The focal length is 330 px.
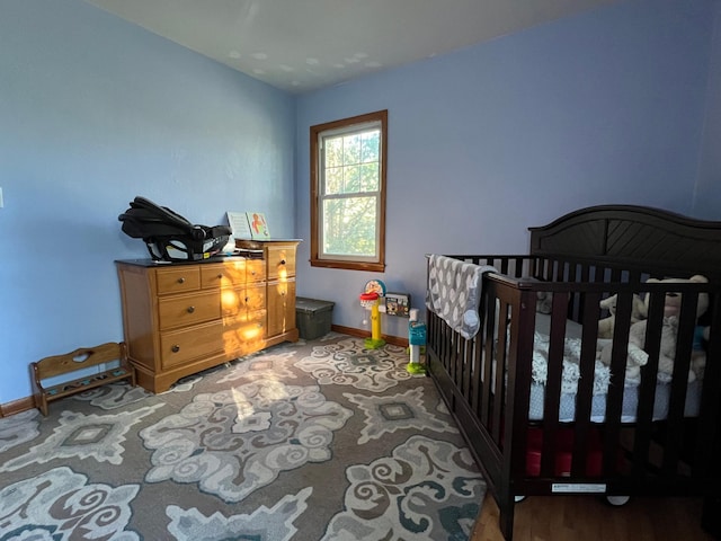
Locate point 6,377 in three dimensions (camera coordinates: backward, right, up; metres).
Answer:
(-1.85, -1.99, -0.60)

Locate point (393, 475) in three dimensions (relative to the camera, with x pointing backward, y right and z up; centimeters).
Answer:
(-140, 14, -87)

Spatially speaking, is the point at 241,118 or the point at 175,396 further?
the point at 241,118

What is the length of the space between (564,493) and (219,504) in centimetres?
123

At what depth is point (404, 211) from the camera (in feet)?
9.71

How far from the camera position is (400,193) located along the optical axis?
2965 millimetres

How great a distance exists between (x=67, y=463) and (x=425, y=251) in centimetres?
257

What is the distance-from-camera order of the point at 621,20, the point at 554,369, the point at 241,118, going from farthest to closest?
the point at 241,118
the point at 621,20
the point at 554,369

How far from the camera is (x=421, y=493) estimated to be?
1.30 meters

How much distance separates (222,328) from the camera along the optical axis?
246 centimetres

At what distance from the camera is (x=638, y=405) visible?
3.68 feet

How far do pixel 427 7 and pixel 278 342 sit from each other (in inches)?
107

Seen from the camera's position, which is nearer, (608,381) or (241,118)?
(608,381)

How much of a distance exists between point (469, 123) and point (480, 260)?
3.56 ft

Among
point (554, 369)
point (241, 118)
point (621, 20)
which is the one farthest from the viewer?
point (241, 118)

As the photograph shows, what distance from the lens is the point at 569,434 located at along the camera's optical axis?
4.00 ft

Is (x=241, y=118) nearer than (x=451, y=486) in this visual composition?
No

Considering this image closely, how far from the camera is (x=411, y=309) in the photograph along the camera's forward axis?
9.43 ft

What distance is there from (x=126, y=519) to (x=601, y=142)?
3.07 metres

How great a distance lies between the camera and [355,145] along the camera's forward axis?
324 cm

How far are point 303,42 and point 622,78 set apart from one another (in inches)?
84.4

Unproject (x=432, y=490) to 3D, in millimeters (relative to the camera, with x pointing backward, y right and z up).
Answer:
(-1314, 286, -879)

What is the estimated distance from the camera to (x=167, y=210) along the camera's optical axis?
222 cm
